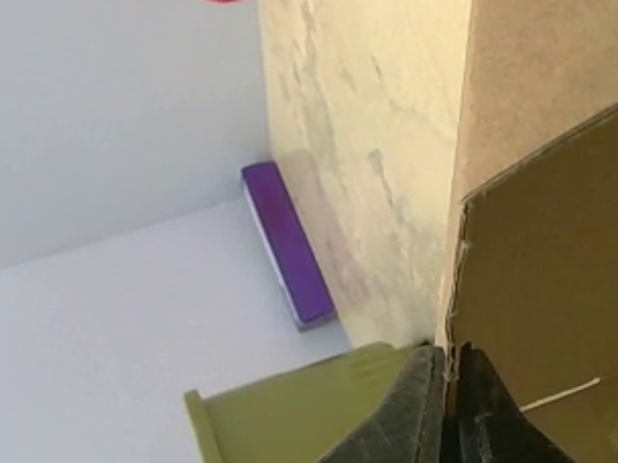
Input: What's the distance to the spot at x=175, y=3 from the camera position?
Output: The depth of the spot at x=175, y=3 is 70.0 cm.
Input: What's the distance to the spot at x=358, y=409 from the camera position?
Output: The depth of the spot at x=358, y=409 is 47.7 cm.
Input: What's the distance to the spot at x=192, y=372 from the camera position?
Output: The depth of the spot at x=192, y=372 is 87.9 cm.
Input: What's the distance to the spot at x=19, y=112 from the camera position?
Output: The depth of the spot at x=19, y=112 is 74.1 cm.
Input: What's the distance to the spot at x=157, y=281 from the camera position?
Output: The depth of the spot at x=157, y=281 is 92.7 cm.
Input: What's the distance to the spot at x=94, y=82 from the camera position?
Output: The depth of the spot at x=94, y=82 is 74.2 cm.
